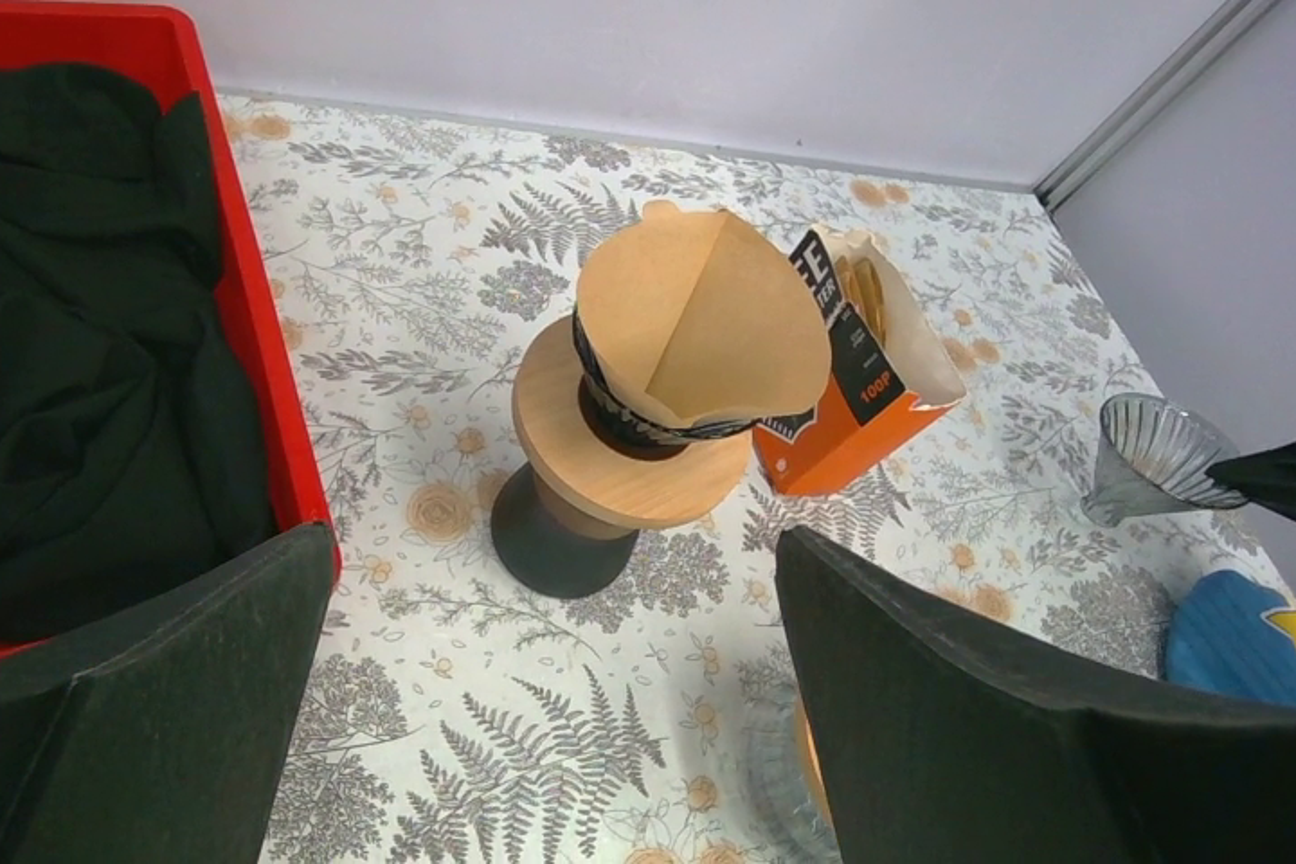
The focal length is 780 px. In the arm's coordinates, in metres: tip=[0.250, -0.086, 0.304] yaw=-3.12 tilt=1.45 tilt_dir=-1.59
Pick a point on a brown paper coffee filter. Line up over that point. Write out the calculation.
Brown paper coffee filter: pixel (699, 310)
Going straight down, the gripper lands at: (408, 784)
Offset right in the image ≈ 0.095 m
Offset up in the image ≈ 0.176 m
Image right, in the arm's axes = (cos(yaw), sin(yaw)) = (cos(-3.12), sin(-3.12)) = (-1.000, -0.022)
Image up, in the arm's axes = (-sin(yaw), cos(yaw)) = (0.022, -1.000)
Move = offset right × image right + offset up × image up = 0.095 × (-1.000, -0.022) + 0.176 × (0.022, -1.000) = (-0.091, -0.178) m
Goal = tip + move = (0.250, -0.086) + (-0.091, -0.178) = (0.159, -0.264) m
Length of the move = √((-0.091)² + (-0.178)²) = 0.200 m
Lined up to begin with (within 0.02 m)? 0.200 ≥ 0.02, so no
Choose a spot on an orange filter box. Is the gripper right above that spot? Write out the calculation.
Orange filter box: pixel (895, 386)
Going straight down, the gripper lands at: (408, 784)
Offset right in the image ≈ 0.250 m
Offset up in the image ≈ 0.207 m
Image right, in the arm's axes = (cos(yaw), sin(yaw)) = (cos(-3.12), sin(-3.12)) = (-1.000, -0.022)
Image up, in the arm's axes = (-sin(yaw), cos(yaw)) = (0.022, -1.000)
Move = offset right × image right + offset up × image up = 0.250 × (-1.000, -0.022) + 0.207 × (0.022, -1.000) = (-0.245, -0.212) m
Goal = tip + move = (0.250, -0.086) + (-0.245, -0.212) = (0.005, -0.298) m
Length of the move = √((-0.245)² + (-0.212)²) = 0.324 m
Lined up (within 0.02 m)? 0.324 ≥ 0.02, so no
